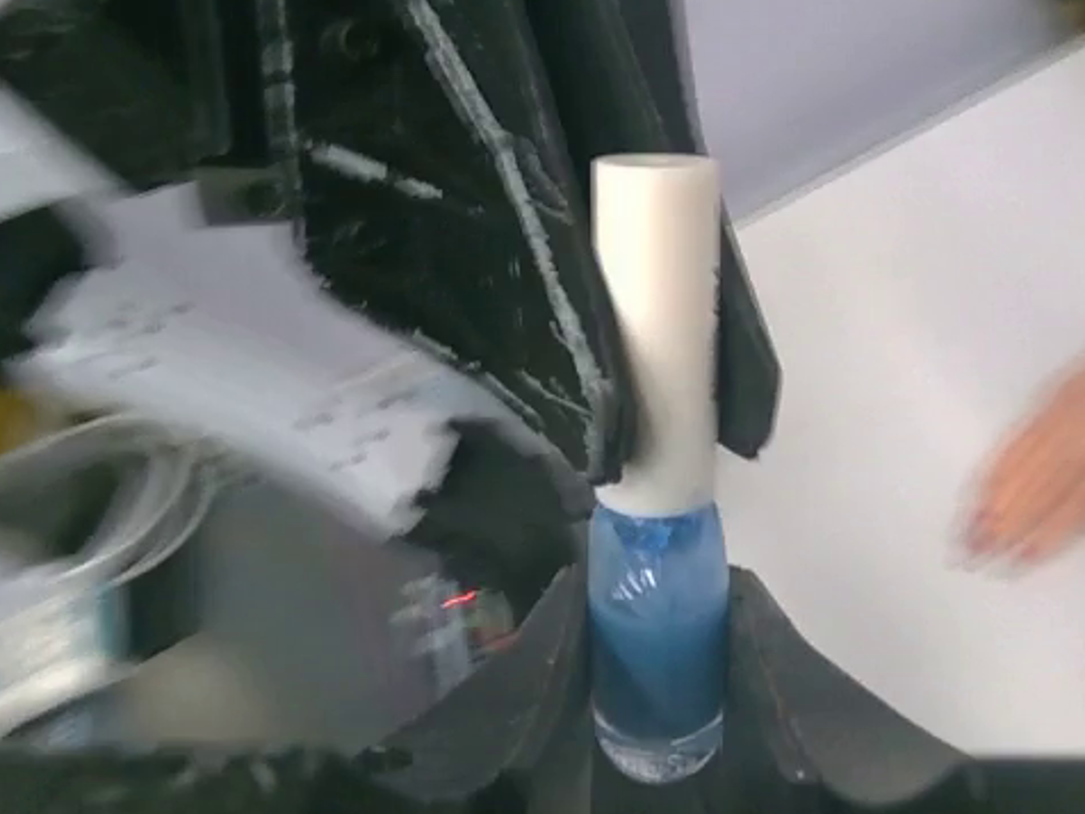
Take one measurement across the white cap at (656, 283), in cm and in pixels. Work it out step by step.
Physical size ≈ 4.3 cm
Edge pixels: (656, 156), (656, 516)
Apparent size = 516 − 156 = 360 px
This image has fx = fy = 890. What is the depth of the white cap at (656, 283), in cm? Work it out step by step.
Distance from the camera = focal length × physical size / apparent size = 890 × 4.3 / 360 = 10.6 cm
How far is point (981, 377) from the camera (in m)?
0.570
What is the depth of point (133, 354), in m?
0.423
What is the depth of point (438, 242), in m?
0.129
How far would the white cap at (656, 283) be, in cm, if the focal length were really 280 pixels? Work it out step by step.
Distance from the camera = focal length × physical size / apparent size = 280 × 4.3 / 360 = 3.3 cm
